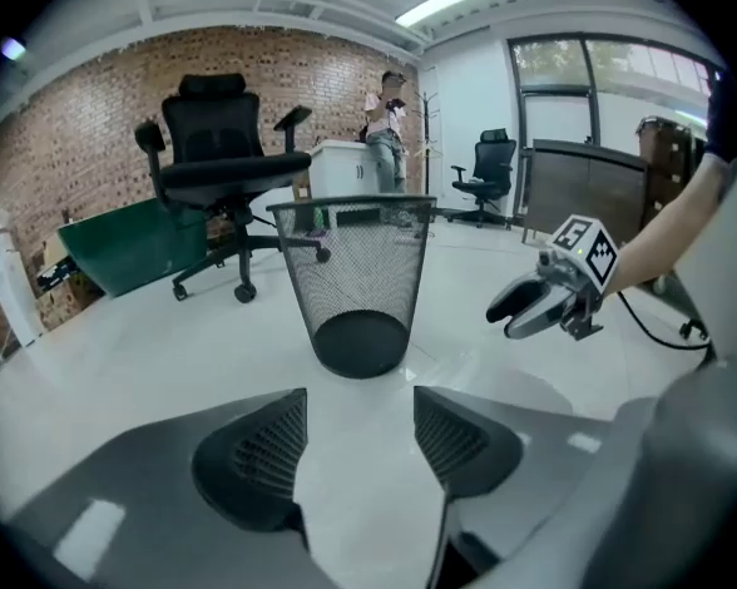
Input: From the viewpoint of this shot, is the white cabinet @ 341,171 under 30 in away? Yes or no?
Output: No
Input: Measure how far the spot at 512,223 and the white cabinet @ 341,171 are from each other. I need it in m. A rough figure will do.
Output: ~2.10 m
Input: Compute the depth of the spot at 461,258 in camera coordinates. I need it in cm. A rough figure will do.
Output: ~83 cm
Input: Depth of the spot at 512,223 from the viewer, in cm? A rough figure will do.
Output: ~199 cm
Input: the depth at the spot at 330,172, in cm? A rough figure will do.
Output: ~150 cm
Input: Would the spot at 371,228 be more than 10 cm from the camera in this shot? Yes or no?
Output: Yes
